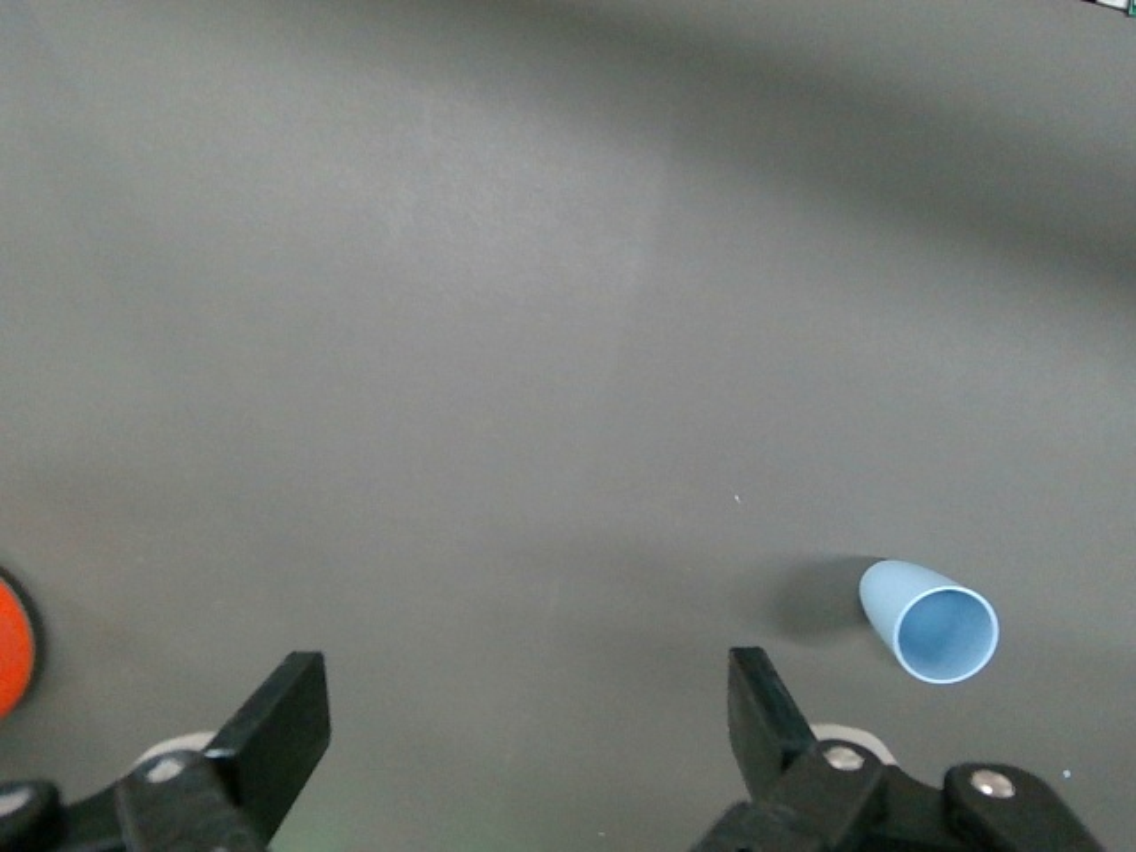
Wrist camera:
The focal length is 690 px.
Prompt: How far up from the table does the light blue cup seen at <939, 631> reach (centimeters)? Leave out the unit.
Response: 9.8

